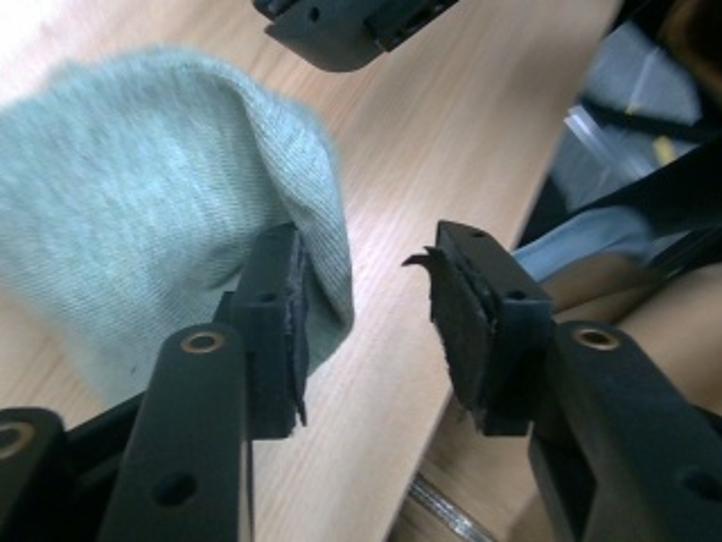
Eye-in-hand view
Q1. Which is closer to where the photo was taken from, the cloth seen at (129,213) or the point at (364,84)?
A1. The cloth seen at (129,213).

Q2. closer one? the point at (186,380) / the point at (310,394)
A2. The point at (186,380).

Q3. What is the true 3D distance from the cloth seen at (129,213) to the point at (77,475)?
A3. ~2.6 inches.

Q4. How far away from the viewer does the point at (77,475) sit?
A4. ~2.4 inches.

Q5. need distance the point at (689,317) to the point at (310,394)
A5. ~7.5 inches.

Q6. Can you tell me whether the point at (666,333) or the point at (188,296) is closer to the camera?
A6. The point at (188,296).

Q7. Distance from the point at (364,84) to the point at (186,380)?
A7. ~5.2 inches.

